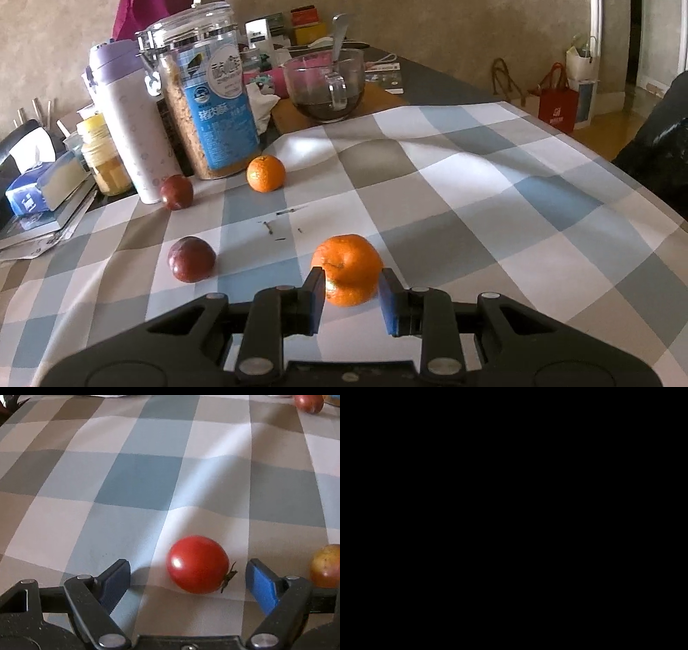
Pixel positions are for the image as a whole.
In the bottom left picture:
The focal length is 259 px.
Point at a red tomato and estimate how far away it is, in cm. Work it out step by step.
Position in the image: (197, 563)
Edge pixels: (169, 550), (225, 579)
Apparent span = sqrt((225 - 169)**2 + (579 - 550)**2) = 63 px
Real span ~ 3.7 cm
Depth = focal length * real span / apparent span = 259 * 3.7 / 63 = 15.2 cm
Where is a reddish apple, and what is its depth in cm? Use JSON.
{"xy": [335, 563], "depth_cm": 13.2}
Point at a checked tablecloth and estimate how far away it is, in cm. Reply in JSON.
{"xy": [152, 472], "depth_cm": 22.6}
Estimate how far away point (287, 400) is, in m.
0.31
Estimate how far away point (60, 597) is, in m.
0.09
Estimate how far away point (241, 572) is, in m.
0.16
